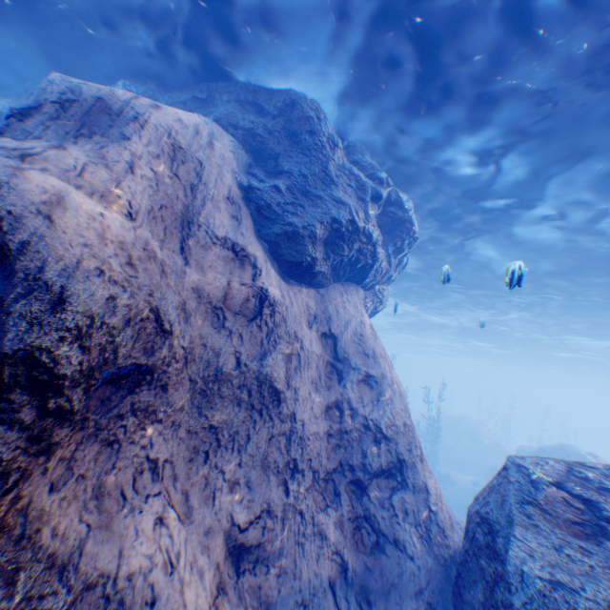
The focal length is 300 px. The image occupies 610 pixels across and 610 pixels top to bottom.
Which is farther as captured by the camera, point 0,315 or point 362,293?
point 362,293

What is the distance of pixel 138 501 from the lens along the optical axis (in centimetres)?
301

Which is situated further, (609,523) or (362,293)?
(362,293)

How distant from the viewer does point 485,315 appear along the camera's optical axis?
23109 millimetres

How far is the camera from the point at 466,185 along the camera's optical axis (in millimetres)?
9570

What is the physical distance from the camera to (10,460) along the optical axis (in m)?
1.97

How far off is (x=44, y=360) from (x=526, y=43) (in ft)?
28.0

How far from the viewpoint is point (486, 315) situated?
917 inches

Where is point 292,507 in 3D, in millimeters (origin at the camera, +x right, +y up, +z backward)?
(-196, -3079, -4637)

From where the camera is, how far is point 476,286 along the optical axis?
1778cm

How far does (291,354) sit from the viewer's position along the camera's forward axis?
557 centimetres

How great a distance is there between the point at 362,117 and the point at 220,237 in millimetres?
5438

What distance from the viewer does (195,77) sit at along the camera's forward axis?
303 inches

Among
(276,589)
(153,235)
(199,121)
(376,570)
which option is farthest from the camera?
(199,121)

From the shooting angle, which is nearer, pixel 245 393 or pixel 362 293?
pixel 245 393

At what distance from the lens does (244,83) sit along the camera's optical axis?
7.50m

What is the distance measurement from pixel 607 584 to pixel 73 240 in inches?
256

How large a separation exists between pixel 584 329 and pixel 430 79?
78.1 feet

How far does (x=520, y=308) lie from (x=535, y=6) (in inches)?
745

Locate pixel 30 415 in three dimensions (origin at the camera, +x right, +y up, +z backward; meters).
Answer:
(-1.86, -0.75, -2.07)

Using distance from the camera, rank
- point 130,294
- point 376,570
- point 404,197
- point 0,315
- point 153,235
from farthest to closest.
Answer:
1. point 404,197
2. point 376,570
3. point 153,235
4. point 130,294
5. point 0,315

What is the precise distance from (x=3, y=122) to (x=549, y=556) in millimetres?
14893

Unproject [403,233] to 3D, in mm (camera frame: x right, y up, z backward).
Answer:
(2961, 2160, -9156)
